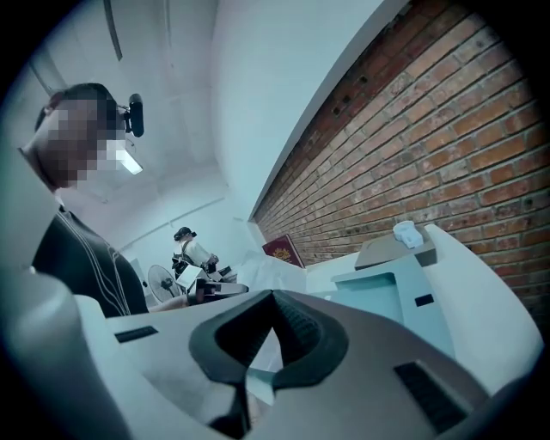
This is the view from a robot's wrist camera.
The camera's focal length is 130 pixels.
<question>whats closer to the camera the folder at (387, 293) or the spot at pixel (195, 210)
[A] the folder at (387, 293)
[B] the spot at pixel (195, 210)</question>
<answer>A</answer>
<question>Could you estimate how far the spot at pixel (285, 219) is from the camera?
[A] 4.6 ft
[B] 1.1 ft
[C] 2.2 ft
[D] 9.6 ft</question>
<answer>A</answer>
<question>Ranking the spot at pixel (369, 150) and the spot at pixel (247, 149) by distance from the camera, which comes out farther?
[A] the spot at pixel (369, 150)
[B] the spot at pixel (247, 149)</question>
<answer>B</answer>
